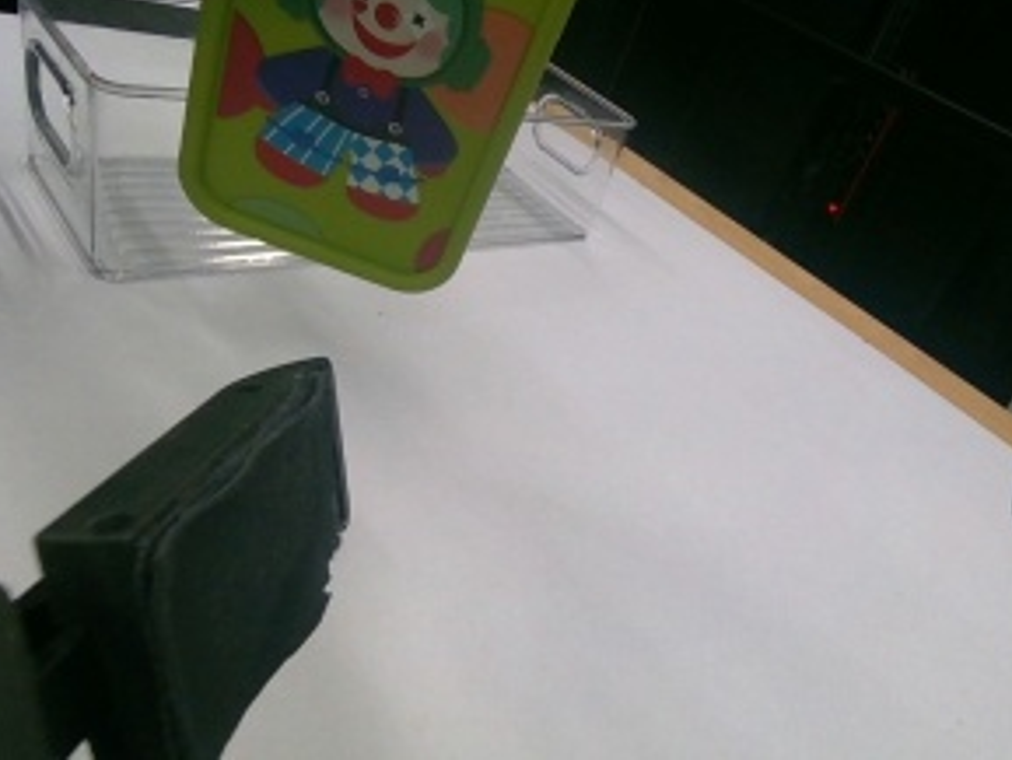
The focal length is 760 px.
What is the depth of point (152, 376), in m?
0.241
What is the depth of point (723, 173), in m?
1.740
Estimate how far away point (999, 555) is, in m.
0.330
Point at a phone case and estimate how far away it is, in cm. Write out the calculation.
Pixel: (383, 22)
Opposite edges: (193, 60), (522, 107)
Size in the image = √((522 - 193)² + (107 - 60)²) = 332 px
Actual size ≈ 7.7 cm
Distance = focal length · actual size / size in the image = 760 · 7.7 / 332 = 17.6 cm
